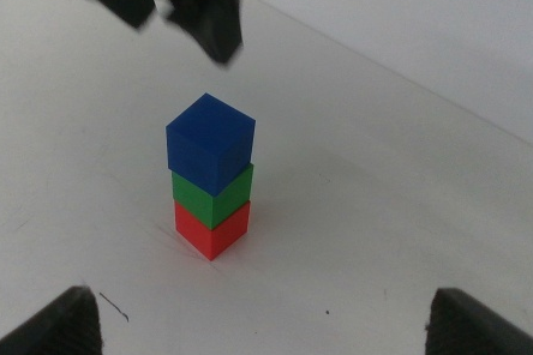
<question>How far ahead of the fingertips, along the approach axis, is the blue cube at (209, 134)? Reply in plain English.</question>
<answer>I'd say 29.6 cm.</answer>
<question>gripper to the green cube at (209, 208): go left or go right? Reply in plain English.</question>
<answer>Left!</answer>
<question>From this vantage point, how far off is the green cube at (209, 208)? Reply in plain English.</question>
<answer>I'd estimate 45.2 cm.</answer>
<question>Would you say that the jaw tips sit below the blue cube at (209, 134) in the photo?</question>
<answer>Yes.</answer>
